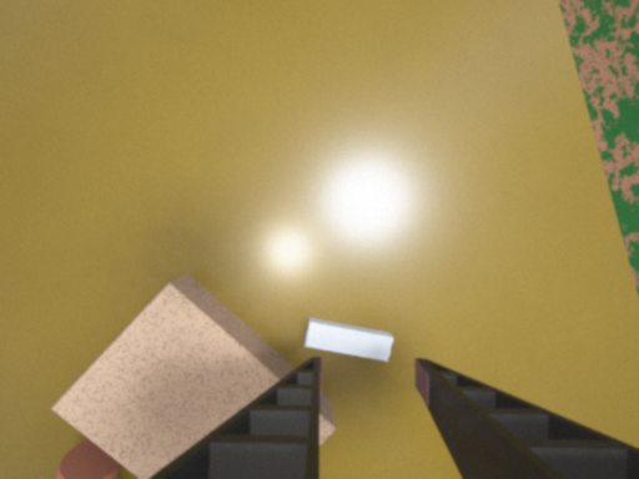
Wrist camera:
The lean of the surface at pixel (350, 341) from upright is 90 degrees.
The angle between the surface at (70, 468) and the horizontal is 90 degrees.
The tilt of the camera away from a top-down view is 5 degrees.
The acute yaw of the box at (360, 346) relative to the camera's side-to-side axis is 12 degrees.
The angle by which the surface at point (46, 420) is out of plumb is 90 degrees.
